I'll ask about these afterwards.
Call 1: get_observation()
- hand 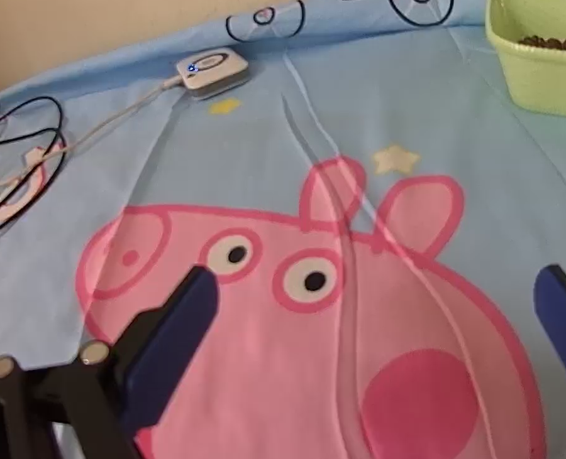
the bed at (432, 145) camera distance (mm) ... 216
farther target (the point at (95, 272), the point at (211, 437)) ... point at (95, 272)
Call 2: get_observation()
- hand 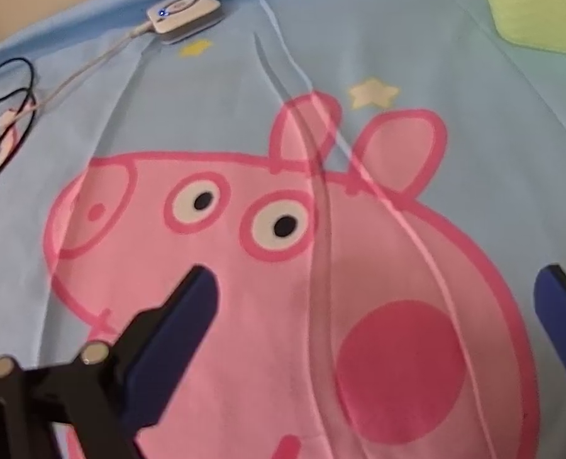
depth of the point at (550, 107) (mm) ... 160
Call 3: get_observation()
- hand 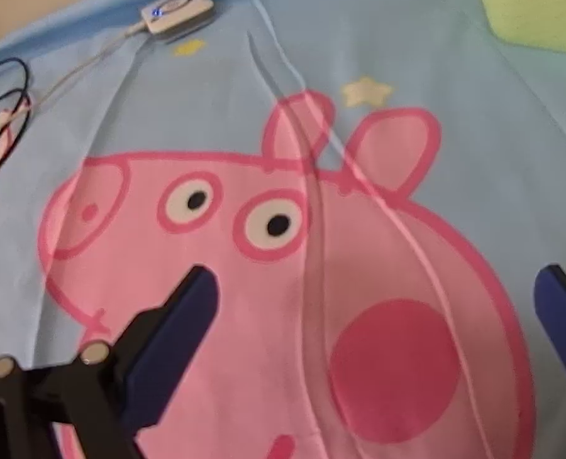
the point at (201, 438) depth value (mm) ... 120
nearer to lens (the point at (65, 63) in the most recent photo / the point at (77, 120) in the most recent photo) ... point at (77, 120) in the most recent photo
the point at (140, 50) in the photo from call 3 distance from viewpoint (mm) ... 289
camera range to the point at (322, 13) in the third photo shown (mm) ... 257
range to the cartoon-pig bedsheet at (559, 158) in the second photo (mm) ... 142
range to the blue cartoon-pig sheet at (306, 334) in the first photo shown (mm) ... 158
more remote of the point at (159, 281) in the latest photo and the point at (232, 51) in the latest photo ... point at (232, 51) in the latest photo
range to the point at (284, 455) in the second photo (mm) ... 112
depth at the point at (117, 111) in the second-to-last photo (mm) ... 246
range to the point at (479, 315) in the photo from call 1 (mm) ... 141
